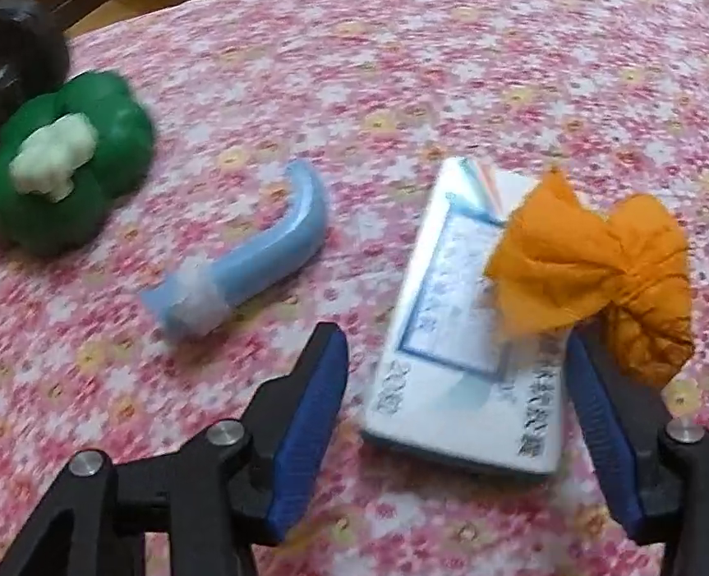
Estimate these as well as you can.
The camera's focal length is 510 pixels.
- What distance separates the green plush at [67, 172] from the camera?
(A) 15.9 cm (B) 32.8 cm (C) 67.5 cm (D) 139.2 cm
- A
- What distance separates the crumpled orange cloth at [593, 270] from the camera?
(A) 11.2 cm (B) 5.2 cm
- A
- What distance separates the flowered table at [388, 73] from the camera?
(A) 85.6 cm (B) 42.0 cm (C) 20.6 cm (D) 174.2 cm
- C
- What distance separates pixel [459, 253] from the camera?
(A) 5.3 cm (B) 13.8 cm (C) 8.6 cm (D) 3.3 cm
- B
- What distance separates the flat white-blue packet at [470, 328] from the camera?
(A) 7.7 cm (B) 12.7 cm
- B
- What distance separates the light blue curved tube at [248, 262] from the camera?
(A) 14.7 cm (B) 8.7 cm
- A
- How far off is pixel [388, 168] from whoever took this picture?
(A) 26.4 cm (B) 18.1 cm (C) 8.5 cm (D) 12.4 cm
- B
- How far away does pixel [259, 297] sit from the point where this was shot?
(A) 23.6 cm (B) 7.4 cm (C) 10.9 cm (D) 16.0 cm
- D
